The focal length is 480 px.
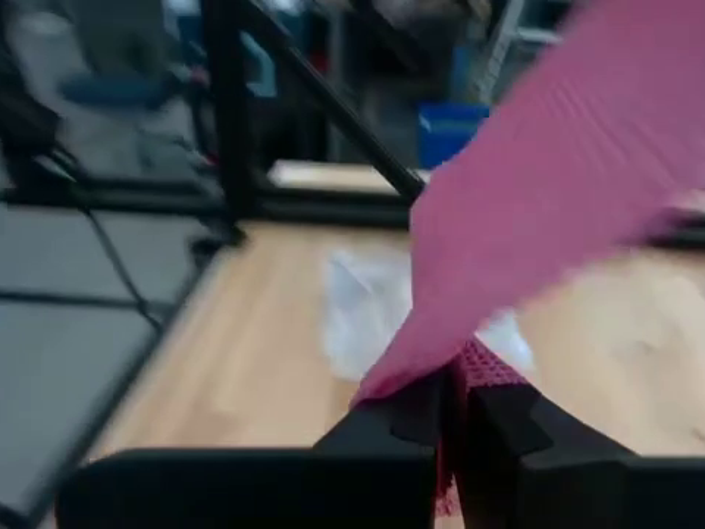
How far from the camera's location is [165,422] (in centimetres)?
32.8

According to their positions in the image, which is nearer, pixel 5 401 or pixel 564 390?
pixel 564 390

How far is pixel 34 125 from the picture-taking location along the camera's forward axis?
20.99 inches

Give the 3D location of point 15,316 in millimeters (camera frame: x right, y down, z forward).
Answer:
(-1125, 175, 1699)

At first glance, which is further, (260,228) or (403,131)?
(403,131)

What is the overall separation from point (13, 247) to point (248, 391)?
2193 millimetres

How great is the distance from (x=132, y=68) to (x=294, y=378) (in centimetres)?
278.6

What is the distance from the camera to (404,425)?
6.3 cm

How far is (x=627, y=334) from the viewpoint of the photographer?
0.397 m

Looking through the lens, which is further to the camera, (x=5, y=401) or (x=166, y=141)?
(x=166, y=141)

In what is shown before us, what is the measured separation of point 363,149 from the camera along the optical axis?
0.503 metres

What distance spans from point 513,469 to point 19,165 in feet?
2.117

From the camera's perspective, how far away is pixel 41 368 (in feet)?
4.922

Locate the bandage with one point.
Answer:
(616, 134)

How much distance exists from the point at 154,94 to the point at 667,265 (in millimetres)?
2516

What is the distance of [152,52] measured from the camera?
259.2 centimetres

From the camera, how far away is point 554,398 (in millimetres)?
339

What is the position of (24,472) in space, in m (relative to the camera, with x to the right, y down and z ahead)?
(-0.783, 0.499, 1.210)
